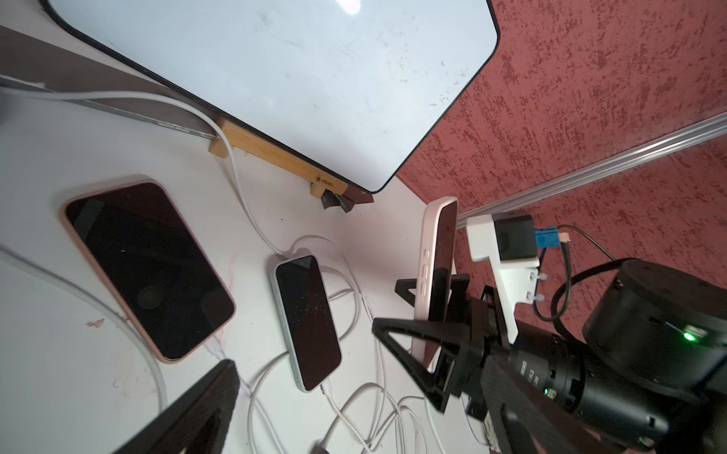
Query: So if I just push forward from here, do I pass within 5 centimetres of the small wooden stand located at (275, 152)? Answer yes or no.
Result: No.
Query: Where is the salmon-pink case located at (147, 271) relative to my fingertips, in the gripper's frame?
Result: Left by 18.7 centimetres, down by 4.7 centimetres and forward by 12.0 centimetres.
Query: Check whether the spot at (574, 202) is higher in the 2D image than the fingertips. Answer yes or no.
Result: Yes.
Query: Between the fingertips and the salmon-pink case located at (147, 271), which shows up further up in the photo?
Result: The salmon-pink case located at (147, 271).
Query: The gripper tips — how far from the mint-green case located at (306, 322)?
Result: 25.3 centimetres.
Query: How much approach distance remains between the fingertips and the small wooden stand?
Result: 25.8 centimetres.
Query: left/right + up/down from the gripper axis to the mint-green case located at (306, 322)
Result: Left by 7.0 centimetres and down by 16.5 centimetres.
